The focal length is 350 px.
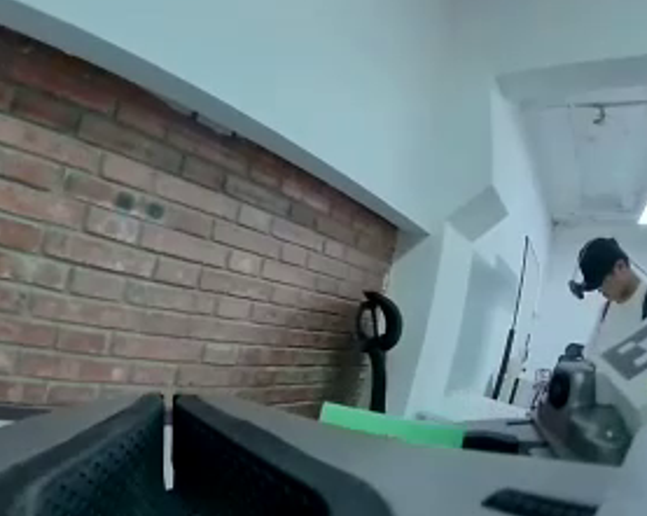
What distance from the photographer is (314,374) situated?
3.812 feet

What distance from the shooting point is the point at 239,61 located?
0.61m

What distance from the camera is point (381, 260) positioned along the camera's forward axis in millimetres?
1421

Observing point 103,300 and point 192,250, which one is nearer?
point 103,300

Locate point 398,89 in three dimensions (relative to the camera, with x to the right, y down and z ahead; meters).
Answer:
(0.270, -0.532, 1.148)

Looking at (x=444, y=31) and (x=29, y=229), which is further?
(x=444, y=31)

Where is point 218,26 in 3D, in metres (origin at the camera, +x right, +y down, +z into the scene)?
(-0.163, -0.433, 0.562)

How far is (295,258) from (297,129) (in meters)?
0.38

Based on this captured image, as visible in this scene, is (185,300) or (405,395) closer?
(185,300)

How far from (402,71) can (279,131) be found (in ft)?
2.28

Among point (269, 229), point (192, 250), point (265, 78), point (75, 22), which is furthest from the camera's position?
point (269, 229)

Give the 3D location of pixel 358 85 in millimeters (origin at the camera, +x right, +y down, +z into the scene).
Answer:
(119, -464, 952)

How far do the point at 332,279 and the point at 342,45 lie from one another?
683 millimetres

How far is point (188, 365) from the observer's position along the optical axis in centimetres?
75.5

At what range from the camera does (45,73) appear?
1.374 ft

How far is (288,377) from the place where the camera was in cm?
105.7

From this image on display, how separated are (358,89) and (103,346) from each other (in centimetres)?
90.4

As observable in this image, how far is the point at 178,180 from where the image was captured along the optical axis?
67.7 centimetres

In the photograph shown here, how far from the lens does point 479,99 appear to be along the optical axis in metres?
1.43

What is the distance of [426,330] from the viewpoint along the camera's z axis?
1.37m

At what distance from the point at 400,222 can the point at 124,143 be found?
3.270ft

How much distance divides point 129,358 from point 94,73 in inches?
22.84

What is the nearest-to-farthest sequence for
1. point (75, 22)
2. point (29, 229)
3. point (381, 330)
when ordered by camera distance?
point (75, 22), point (29, 229), point (381, 330)
